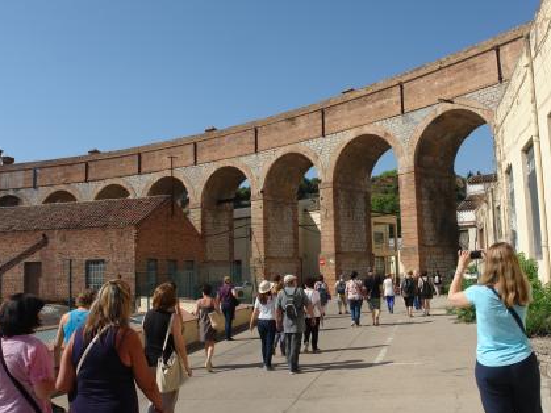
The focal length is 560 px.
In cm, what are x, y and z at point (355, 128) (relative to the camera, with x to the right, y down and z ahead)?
(457, -445, 3167)

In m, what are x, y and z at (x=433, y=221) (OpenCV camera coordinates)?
(8.25, 0.79, 28.91)

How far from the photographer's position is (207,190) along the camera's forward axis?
39763mm

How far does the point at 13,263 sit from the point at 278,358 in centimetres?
2104

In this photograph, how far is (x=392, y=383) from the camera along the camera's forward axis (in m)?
7.16

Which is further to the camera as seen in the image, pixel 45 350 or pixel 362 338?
pixel 362 338

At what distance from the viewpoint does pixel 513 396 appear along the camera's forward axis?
307cm

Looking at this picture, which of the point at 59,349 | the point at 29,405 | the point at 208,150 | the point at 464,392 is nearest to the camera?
the point at 29,405

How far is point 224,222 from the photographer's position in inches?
1653

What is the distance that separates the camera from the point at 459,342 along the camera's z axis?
1059 centimetres

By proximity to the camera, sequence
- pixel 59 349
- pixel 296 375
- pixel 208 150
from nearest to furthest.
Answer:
pixel 59 349, pixel 296 375, pixel 208 150

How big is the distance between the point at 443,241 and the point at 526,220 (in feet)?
57.8

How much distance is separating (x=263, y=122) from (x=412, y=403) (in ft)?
105

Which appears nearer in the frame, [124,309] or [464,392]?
[124,309]

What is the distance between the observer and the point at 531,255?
39.2 feet

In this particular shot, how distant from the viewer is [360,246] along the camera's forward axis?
33.8m

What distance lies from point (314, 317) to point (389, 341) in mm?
1873

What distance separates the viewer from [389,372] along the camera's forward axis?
7.95 meters

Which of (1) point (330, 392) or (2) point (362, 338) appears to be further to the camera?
(2) point (362, 338)

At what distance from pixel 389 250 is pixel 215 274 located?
1477 cm

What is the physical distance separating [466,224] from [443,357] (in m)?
41.4

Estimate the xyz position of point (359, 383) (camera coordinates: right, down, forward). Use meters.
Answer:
(1.12, 2.36, 7.34)

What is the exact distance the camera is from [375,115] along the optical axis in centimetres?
3068
